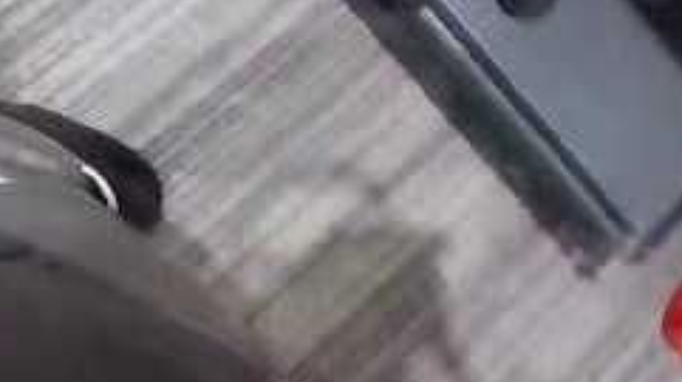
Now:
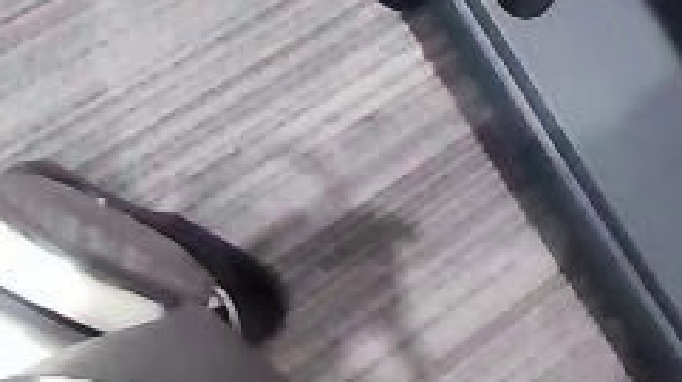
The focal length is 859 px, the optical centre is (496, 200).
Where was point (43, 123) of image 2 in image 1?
out of view
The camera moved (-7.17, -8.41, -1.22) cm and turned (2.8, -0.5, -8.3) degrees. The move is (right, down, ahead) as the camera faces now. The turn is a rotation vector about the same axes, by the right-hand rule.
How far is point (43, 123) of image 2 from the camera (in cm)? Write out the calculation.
Same point in image 1: out of view, so can't triangulate
Depth by eye ≈ 56.5 cm
